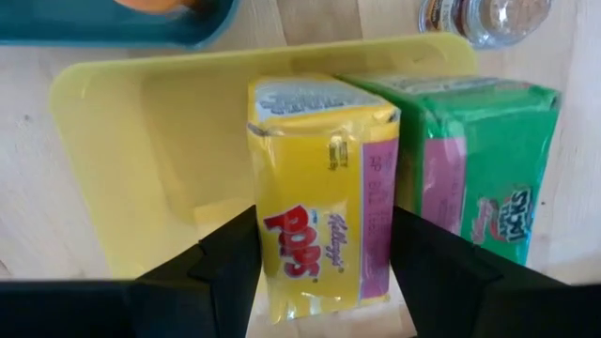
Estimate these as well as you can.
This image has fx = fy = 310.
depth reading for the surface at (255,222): 9.0cm.
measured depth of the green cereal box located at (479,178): 8.9cm.
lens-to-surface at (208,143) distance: 20.3cm.
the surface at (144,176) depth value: 20.6cm.
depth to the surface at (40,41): 15.5cm.
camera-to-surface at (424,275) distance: 7.9cm.
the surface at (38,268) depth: 22.2cm.
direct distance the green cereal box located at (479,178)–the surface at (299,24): 14.1cm.
